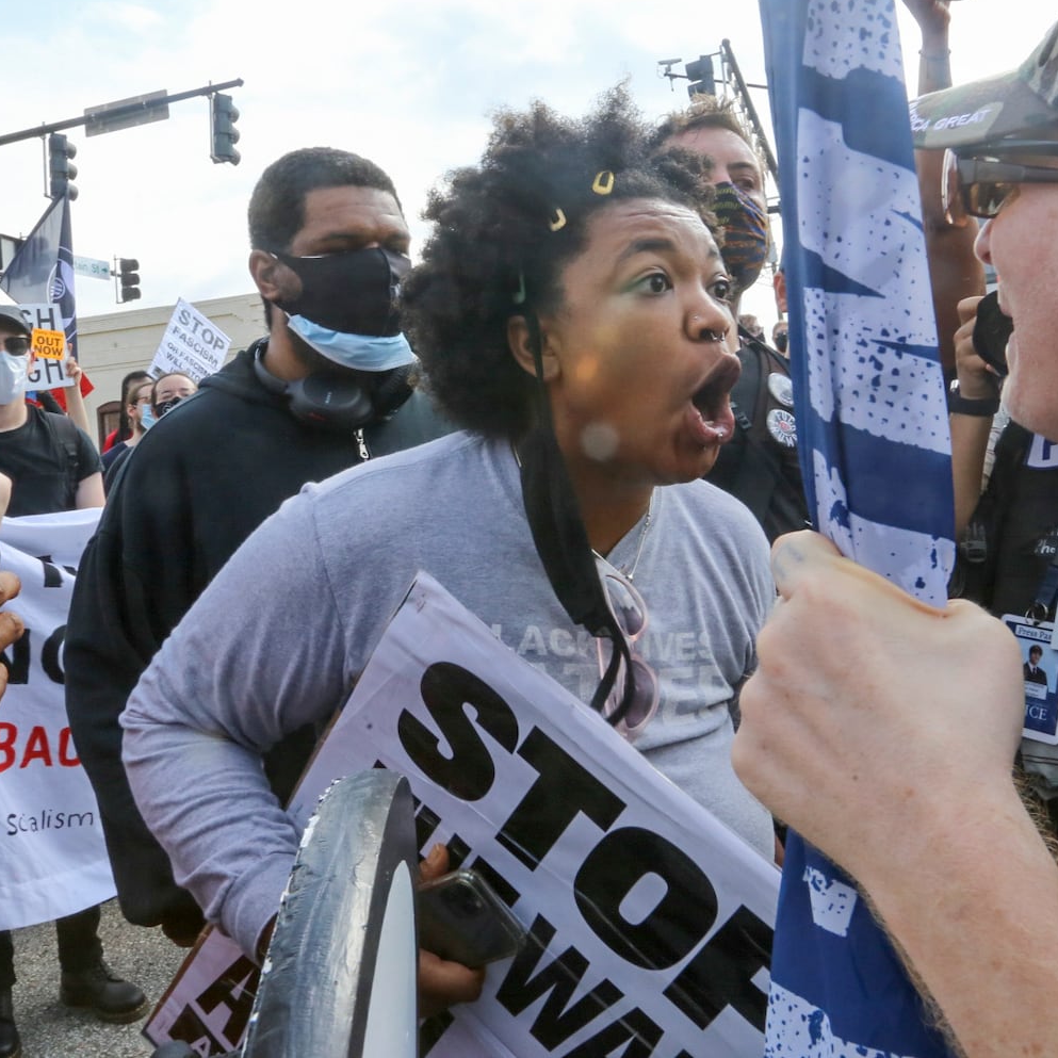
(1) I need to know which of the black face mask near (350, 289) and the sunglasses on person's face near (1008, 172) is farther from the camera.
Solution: The black face mask sits farther back.
